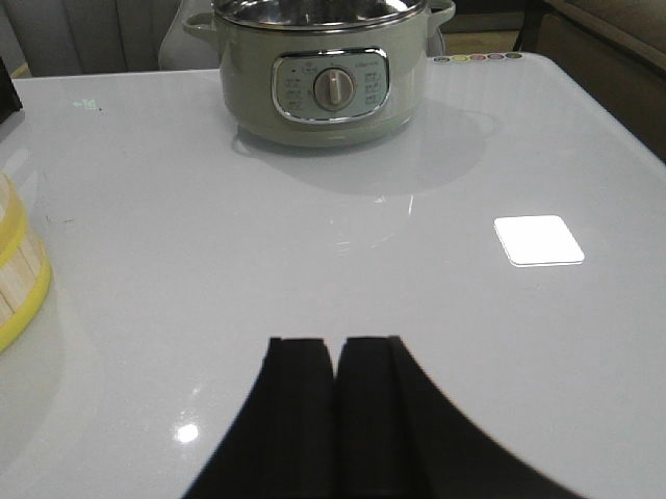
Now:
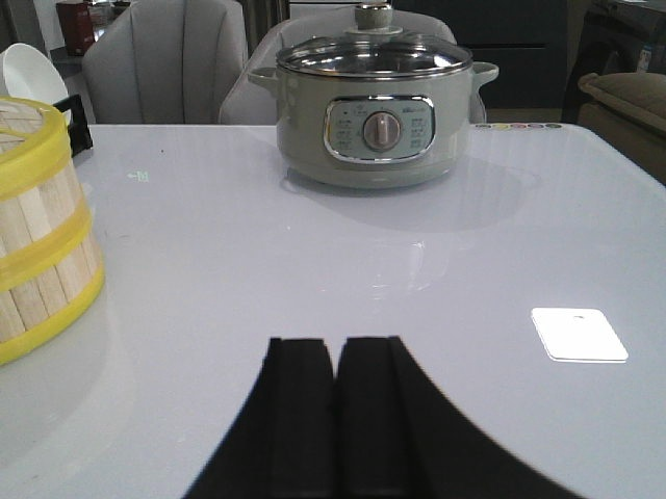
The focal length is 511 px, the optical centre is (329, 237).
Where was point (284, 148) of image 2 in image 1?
[231, 107]
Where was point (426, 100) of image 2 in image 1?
[379, 52]
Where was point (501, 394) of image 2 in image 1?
[461, 376]
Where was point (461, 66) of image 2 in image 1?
[416, 8]
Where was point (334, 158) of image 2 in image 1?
[286, 119]
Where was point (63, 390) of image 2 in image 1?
[21, 410]
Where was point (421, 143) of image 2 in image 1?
[377, 99]
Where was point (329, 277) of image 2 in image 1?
[288, 256]
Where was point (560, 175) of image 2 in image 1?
[519, 116]
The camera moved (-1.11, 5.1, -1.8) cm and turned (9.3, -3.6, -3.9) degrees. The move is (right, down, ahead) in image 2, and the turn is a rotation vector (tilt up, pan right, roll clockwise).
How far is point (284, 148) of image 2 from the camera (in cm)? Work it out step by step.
In image 1: (231, 107)
Lens distortion: small
Without the rotation = (231, 107) rotated by (-9.3, 3.6, 3.9) degrees = (272, 188)
Shift in y = 188 − 148 = 40 px
Pixels from centre = 188 − 237 = -49 px
Depth = (focal length × move down − pixels from centre × move ahead) / shift = (511 × 5.1 − (-49) × (-1.8)) / 40 = (2606.1 − 88.2) / 40 = 2517.9 / 40 = 62.9 cm
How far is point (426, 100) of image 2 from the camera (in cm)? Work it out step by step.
In image 1: (379, 52)
Lens distortion: small
Without the rotation = (379, 52) rotated by (-9.3, 3.6, 3.9) degrees = (418, 145)
Shift in y = 145 − 100 = 45 px
Pixels from centre = 145 − 237 = -92 px
Depth = (focal length × move down − pixels from centre × move ahead) / shift = (511 × 5.1 − (-92) × (-1.8)) / 45 = (2606.1 − 165.6) / 45 = 2440.5 / 45 = 54.2 cm
